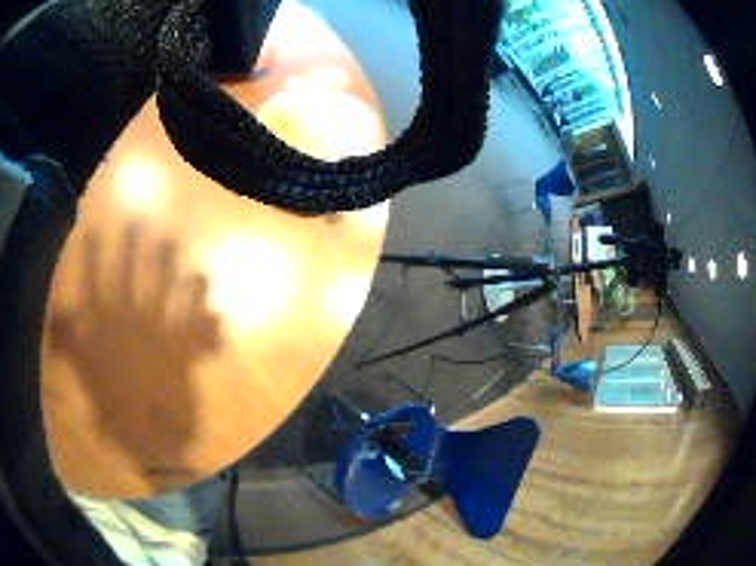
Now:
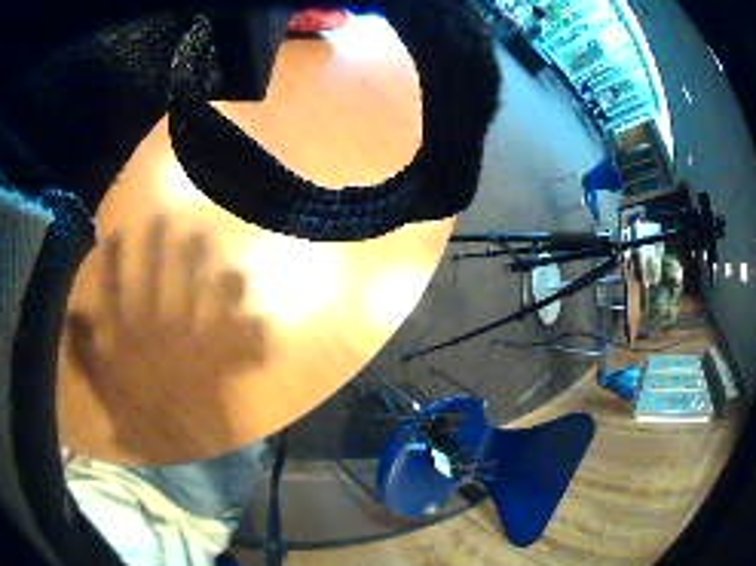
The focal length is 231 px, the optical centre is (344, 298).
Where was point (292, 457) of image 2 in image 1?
[249, 468]
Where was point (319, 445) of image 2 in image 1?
[278, 453]
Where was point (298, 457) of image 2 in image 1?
[256, 467]
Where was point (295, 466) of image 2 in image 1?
[254, 476]
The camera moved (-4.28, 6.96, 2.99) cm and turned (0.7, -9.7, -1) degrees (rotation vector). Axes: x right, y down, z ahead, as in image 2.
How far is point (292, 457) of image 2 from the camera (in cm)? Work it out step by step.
Same point in image 1: (249, 468)
Lens distortion: too large to triangulate
Depth by eye ≈ 98.2 cm
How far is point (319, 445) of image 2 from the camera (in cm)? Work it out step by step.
Same point in image 1: (278, 453)
Lens distortion: too large to triangulate
Depth by eye ≈ 100.9 cm
